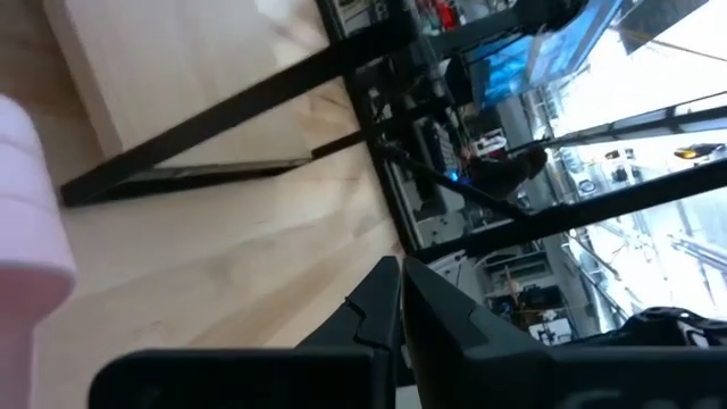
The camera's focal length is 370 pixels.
how far do the fingers have to go forward to get to the pink slide at (28, 227)
Answer:
about 1.0cm
What's the left-right and up-down distance between where the gripper is pointing and the pink slide at (28, 227)?
Answer:
11.8cm left, 1.0cm up
